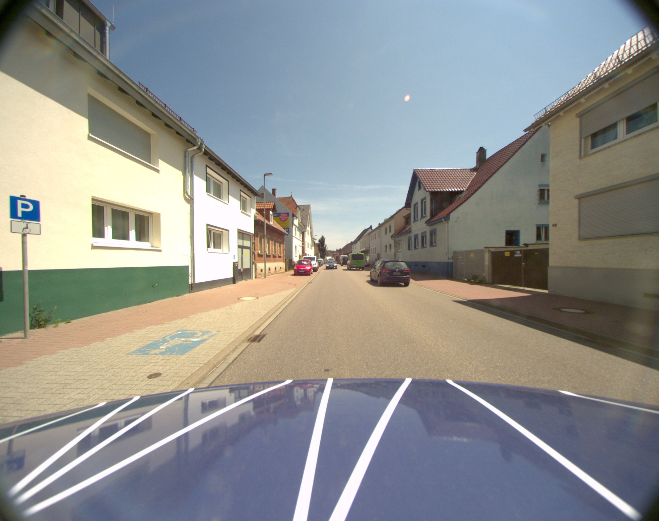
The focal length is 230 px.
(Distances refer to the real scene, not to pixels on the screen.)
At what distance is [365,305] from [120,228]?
8.44 metres

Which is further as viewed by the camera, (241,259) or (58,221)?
(241,259)

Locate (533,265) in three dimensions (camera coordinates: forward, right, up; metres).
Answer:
(9.75, 8.55, -0.10)

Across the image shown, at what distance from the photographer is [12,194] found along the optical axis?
14.8 ft

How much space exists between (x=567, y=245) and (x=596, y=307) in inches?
90.4

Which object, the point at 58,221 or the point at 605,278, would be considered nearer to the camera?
the point at 58,221

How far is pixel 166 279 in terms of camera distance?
836 cm

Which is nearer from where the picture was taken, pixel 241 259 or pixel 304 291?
pixel 304 291

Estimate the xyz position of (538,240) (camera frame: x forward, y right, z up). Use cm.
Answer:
(1836, 1648, 181)

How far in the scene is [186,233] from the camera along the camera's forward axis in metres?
9.45

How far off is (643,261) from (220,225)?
50.9 ft

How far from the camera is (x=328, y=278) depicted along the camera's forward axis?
2000 cm

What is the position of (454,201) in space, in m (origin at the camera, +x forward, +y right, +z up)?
(18.92, 10.10, 5.01)

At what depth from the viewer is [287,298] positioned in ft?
32.9

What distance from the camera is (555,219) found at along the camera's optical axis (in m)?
8.61

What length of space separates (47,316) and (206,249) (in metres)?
6.19

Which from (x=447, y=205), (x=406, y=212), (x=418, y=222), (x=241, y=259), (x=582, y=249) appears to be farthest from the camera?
(x=406, y=212)

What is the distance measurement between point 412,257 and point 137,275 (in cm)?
2213

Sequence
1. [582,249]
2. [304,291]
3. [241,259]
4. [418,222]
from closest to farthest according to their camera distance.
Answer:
[582,249]
[304,291]
[241,259]
[418,222]

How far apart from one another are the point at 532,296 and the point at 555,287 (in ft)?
2.51

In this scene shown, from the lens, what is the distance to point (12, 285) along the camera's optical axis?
14.8 feet

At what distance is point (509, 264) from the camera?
1113 centimetres

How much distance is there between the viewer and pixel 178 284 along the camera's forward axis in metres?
8.99
